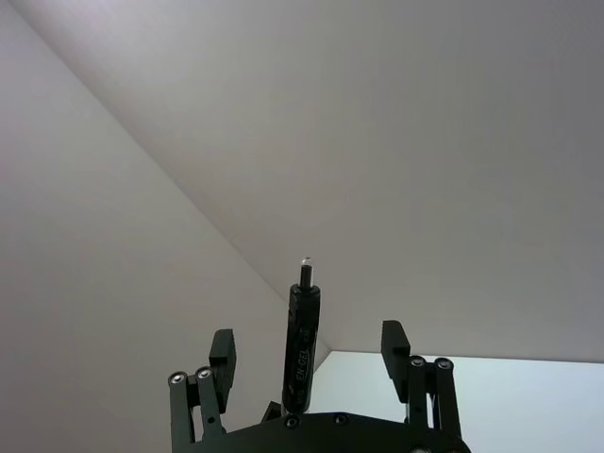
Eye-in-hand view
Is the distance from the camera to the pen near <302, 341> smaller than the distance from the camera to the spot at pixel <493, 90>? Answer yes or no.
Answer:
Yes.
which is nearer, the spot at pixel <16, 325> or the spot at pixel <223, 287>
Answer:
The spot at pixel <16, 325>.
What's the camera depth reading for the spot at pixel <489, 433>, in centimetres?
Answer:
43.0 cm.
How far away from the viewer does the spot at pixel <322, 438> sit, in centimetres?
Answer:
10.1 cm.
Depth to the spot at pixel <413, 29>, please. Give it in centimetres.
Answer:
28.9 cm.
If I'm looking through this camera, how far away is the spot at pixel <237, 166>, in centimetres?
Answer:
61.5 cm.
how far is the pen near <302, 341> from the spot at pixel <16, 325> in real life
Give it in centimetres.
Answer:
69.4 cm.
